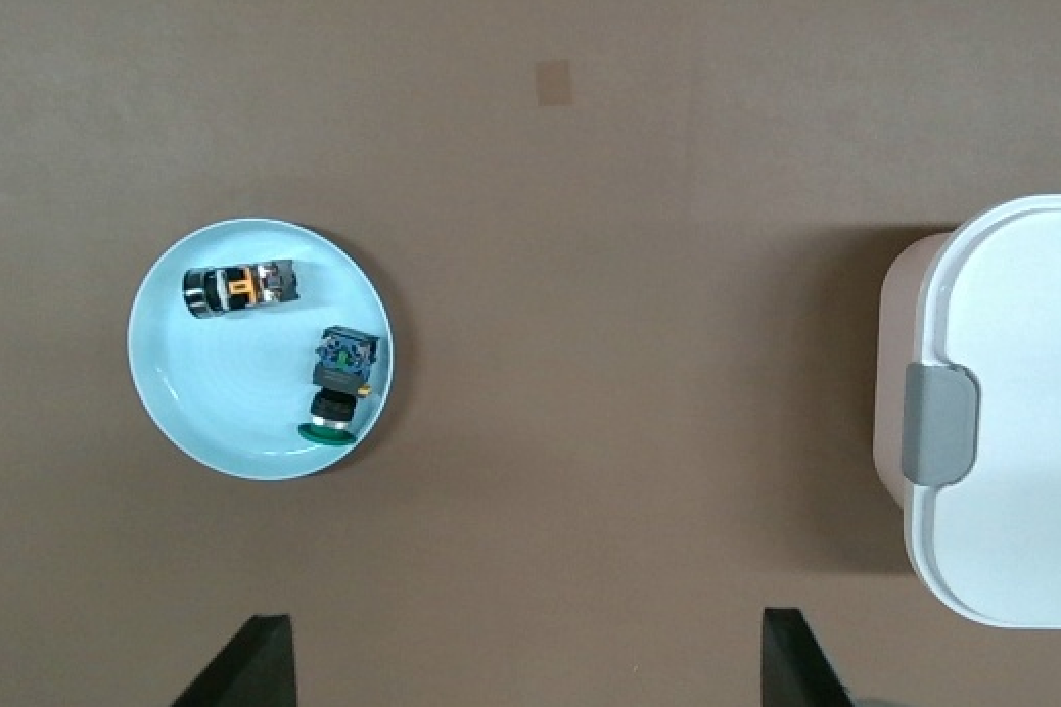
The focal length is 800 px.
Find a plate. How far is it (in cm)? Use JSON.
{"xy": [223, 381], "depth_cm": 56.6}
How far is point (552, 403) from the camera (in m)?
0.568
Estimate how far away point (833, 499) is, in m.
0.577
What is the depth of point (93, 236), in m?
0.555
